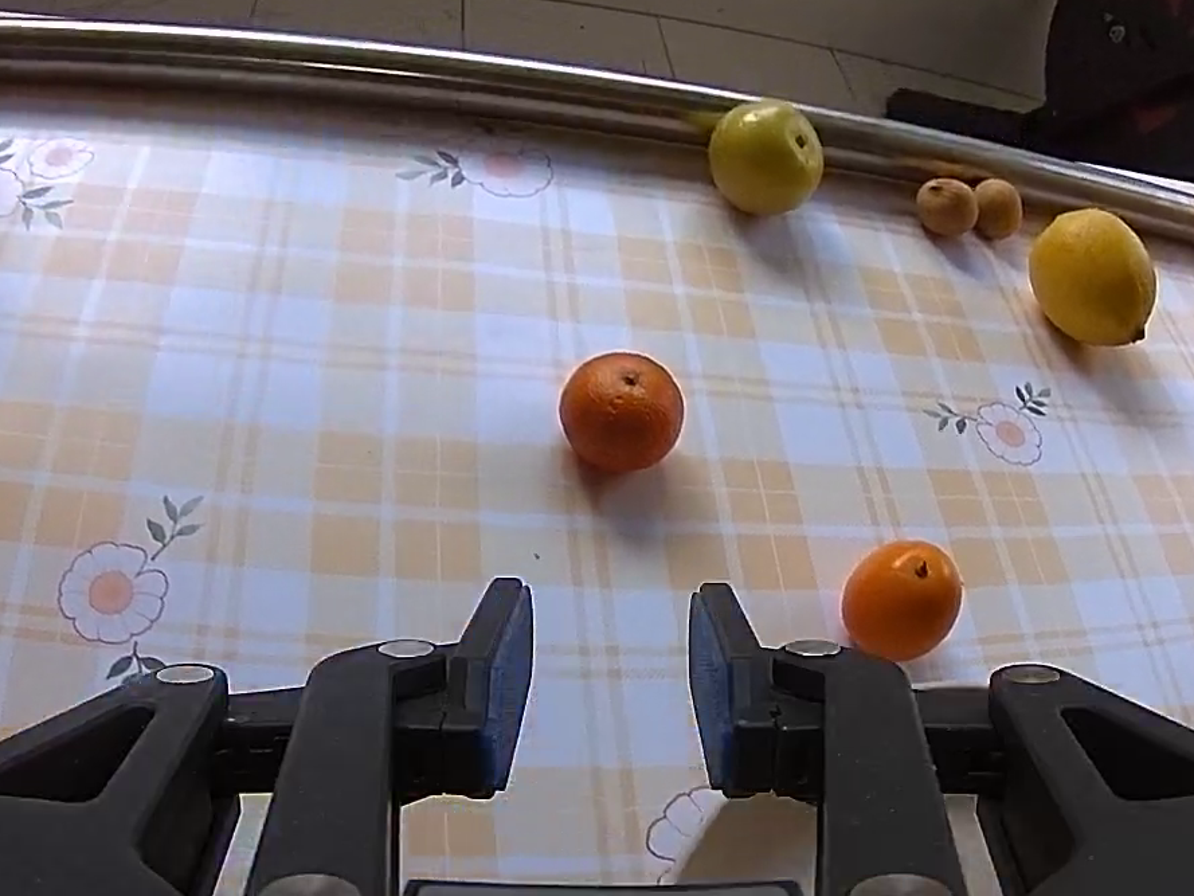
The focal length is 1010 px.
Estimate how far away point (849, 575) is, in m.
0.311
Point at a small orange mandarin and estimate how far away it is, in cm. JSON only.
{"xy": [903, 589], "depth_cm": 27.3}
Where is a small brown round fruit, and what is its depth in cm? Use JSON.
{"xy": [947, 200], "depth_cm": 43.2}
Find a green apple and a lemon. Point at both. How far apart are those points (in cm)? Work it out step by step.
Green apple: at (768, 159), depth ~ 39.3 cm
Lemon: at (1089, 267), depth ~ 39.4 cm
Offset across the image ~ 14.8 cm
Depth offset = 39.4 - 39.3 = 0.1 cm
Distance = sqrt(offset across the image**2 + depth offset**2) = sqrt(14.8**2 + 0.1**2) = 14.8 cm
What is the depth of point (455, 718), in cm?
9.8
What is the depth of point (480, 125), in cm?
41.5
